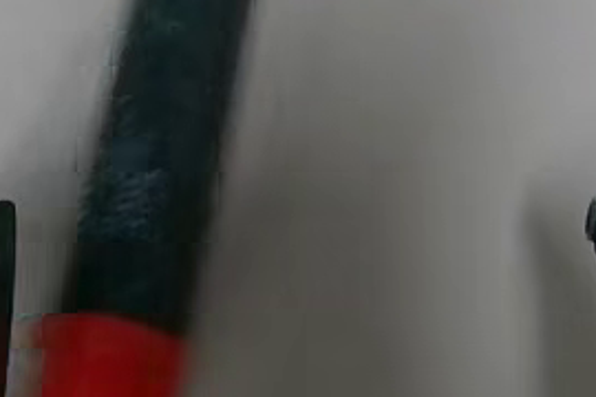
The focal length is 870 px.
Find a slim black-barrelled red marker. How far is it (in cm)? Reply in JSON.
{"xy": [113, 347], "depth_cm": 9.5}
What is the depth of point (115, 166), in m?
0.104
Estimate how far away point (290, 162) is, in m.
0.113
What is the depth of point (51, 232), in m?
0.108
